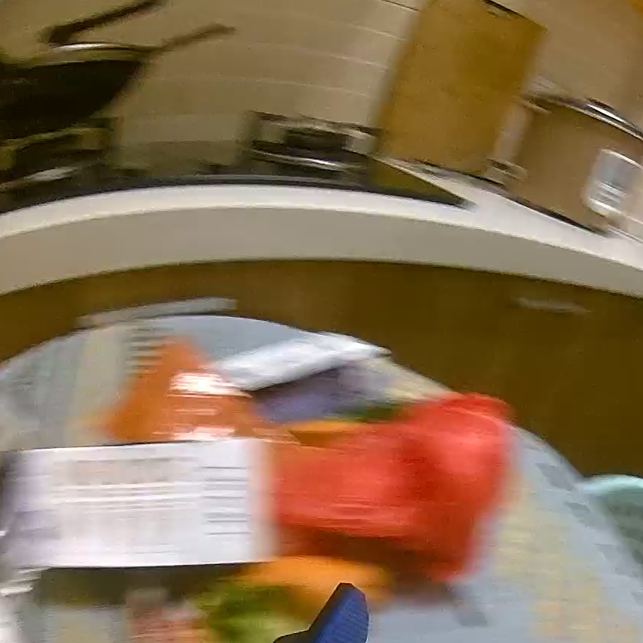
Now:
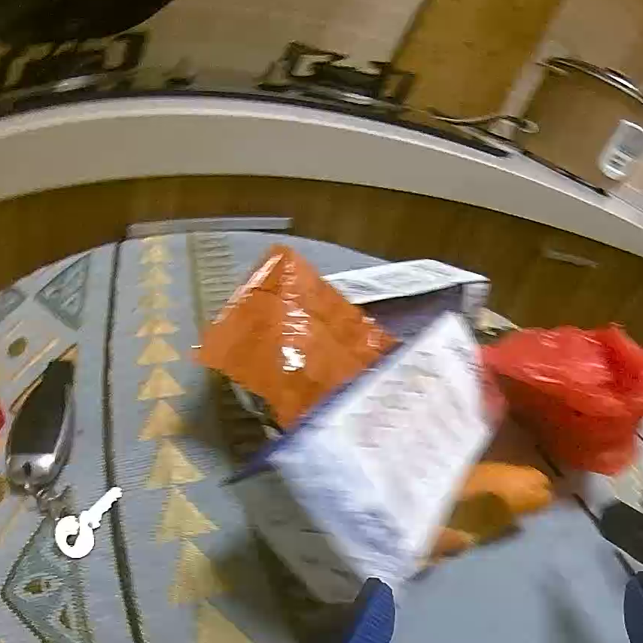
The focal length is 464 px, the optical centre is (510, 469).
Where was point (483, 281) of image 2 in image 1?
[379, 356]
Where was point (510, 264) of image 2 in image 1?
[484, 320]
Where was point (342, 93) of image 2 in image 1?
[306, 160]
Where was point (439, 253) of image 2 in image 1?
[398, 316]
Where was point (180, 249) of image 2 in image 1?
[124, 341]
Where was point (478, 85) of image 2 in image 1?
[467, 132]
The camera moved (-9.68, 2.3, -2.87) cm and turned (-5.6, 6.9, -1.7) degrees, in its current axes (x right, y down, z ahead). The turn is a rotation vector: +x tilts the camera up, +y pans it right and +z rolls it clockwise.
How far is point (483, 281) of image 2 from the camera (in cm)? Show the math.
Match in image 1: (379, 356)
Lens distortion: too large to triangulate
Depth ≈ 29.2 cm
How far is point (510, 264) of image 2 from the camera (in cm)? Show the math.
Match in image 1: (484, 320)
Lens distortion: too large to triangulate
Depth ≈ 58.0 cm
